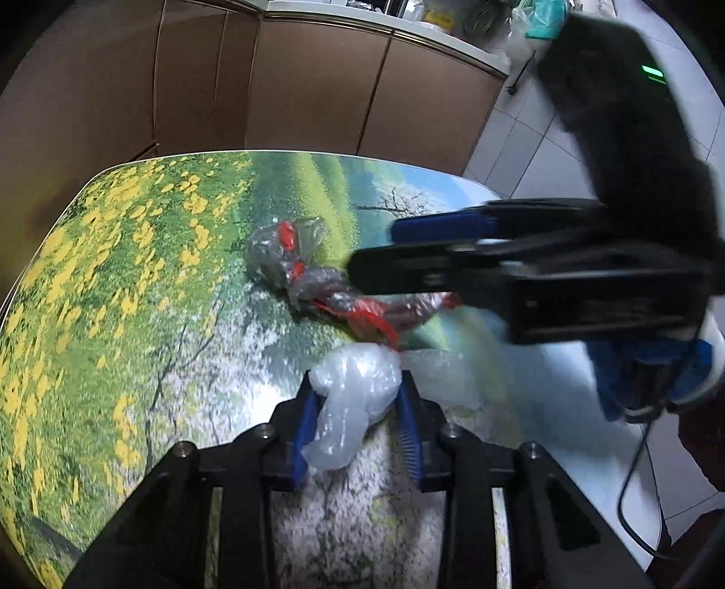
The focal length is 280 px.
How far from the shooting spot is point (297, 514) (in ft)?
0.296

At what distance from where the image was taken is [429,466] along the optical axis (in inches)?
2.58

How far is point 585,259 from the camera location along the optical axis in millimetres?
52

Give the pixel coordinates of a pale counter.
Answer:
(407, 31)

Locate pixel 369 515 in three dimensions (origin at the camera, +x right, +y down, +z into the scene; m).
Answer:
(0.004, 0.092, 0.096)

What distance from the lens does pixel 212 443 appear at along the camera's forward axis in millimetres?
100

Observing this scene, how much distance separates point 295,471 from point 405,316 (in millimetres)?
87

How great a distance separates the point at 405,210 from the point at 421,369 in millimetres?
169

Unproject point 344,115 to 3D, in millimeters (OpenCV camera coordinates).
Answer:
(-54, -688, 841)

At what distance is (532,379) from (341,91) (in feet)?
3.344

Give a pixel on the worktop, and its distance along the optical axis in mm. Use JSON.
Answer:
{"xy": [136, 272], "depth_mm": 142}

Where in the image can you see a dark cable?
(625, 487)

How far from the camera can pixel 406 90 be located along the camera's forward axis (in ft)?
2.506

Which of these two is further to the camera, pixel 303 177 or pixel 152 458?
pixel 303 177

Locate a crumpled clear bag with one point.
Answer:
(355, 385)

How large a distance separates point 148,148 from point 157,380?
0.477 metres

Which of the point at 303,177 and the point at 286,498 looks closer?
the point at 286,498

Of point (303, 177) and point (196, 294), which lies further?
point (303, 177)

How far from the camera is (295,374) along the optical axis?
133 mm

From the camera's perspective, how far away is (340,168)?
290mm

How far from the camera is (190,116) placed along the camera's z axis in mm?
432

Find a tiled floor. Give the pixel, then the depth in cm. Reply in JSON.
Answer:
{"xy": [521, 150], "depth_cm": 76.3}
